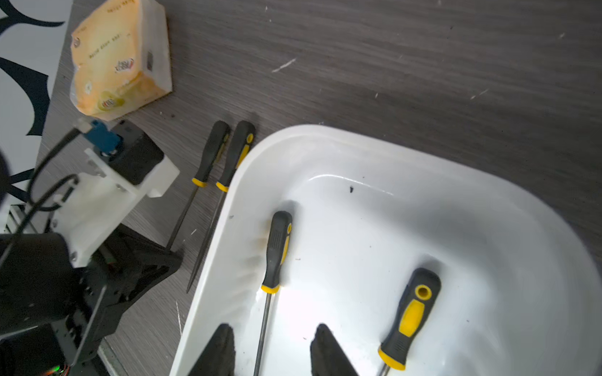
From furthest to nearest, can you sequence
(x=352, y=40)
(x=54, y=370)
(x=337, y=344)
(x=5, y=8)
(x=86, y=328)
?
(x=5, y=8) > (x=54, y=370) > (x=352, y=40) > (x=86, y=328) > (x=337, y=344)

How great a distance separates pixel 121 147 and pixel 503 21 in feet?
0.81

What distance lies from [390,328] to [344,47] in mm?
193

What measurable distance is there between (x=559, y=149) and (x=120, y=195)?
0.860 ft

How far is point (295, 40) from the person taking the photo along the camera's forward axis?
0.21 m

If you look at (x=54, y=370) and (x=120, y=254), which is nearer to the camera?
(x=120, y=254)

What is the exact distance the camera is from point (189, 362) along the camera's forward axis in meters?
0.16

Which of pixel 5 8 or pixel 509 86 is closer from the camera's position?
pixel 509 86

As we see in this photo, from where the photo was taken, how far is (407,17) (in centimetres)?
17.9

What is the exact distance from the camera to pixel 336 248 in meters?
0.18

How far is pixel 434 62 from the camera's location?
171mm

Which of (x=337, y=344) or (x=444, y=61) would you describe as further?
(x=444, y=61)

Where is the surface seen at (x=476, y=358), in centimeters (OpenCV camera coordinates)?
(9.9, 9.2, 14.7)

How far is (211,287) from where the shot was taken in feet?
0.52

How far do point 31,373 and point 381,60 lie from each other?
508mm

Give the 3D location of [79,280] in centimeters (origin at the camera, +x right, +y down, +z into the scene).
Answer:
(-15.0, 5.9, 14.8)

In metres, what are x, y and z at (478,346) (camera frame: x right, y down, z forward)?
(0.101, 0.085, 0.148)

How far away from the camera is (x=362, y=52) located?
0.620 feet

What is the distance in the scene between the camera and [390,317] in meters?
0.17

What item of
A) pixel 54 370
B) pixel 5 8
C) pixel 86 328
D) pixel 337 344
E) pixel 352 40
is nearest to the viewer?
pixel 337 344

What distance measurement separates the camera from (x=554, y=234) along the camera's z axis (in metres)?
0.09

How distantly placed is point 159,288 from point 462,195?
0.970ft

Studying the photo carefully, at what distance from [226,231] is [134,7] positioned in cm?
24.8
